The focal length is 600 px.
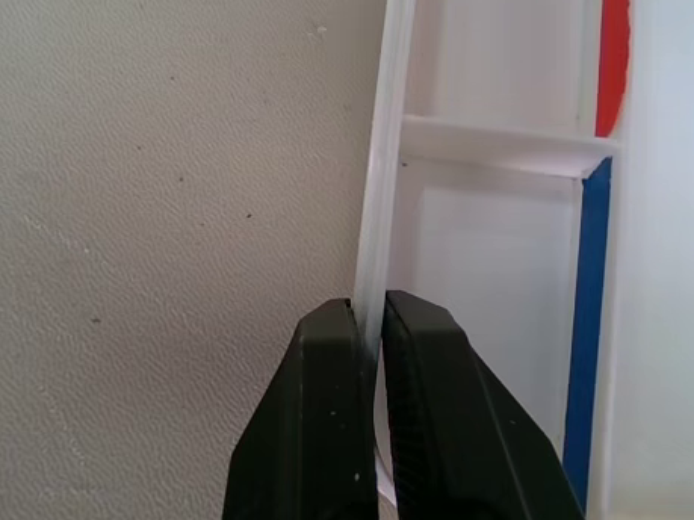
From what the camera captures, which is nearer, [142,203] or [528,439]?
[528,439]

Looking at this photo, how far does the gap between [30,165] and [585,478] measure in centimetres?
12.3

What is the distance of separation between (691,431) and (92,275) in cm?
12.0

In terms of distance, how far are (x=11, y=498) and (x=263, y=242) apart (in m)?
0.07

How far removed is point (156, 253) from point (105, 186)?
0.058 feet

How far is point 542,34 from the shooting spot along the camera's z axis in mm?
130

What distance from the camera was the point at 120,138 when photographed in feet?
0.40

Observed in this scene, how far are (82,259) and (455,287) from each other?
0.242 ft

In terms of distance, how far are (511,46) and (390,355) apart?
8.0 centimetres

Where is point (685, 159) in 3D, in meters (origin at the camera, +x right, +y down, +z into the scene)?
(0.070, -0.021, 0.126)

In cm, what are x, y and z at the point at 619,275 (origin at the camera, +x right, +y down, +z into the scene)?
(5.3, 0.3, 11.9)

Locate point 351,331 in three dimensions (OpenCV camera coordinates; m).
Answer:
(0.001, 0.009, 0.077)

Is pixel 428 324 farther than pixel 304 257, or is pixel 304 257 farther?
pixel 304 257

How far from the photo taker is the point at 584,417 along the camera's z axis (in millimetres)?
112

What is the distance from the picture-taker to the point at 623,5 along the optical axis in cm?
13.0

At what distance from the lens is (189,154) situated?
0.399 ft

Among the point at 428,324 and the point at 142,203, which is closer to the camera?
the point at 428,324

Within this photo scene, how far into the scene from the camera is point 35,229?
0.379ft

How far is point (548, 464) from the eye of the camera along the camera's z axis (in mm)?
64

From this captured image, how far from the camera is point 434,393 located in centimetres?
6.8

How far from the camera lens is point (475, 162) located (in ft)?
0.40
